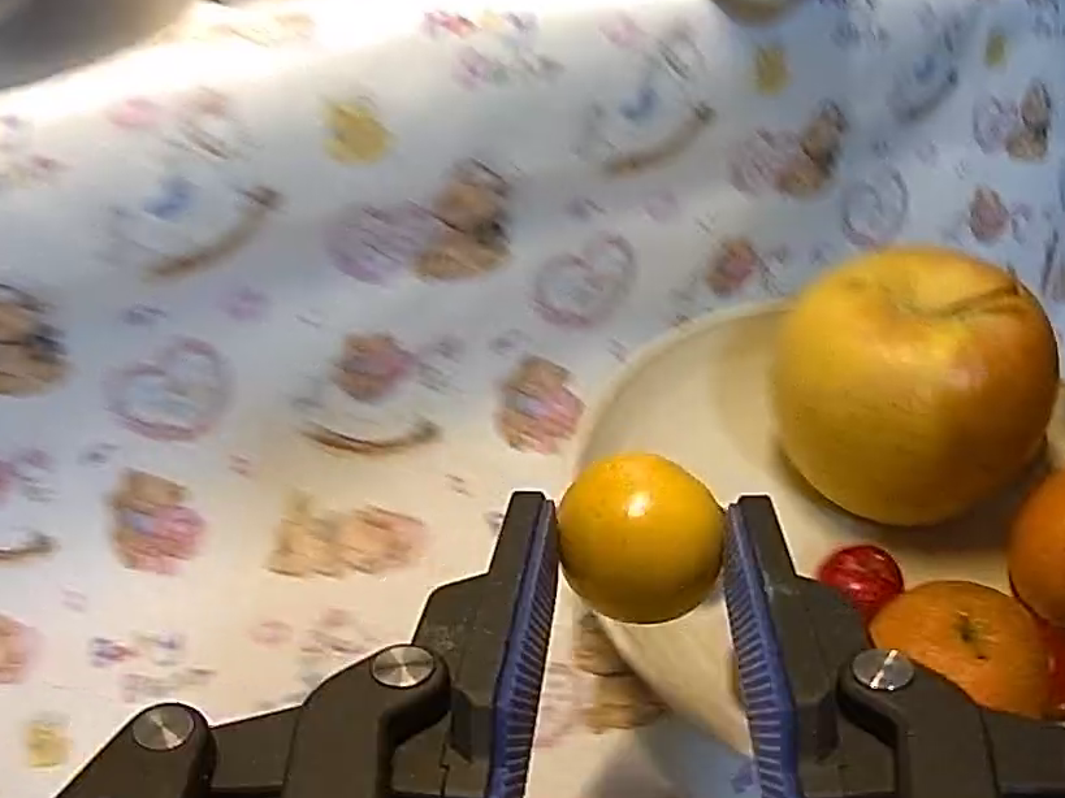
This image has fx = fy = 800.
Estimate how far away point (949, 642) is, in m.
0.162
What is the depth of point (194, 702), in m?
0.174
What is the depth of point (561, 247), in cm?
24.3
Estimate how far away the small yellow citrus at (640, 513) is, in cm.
12.6
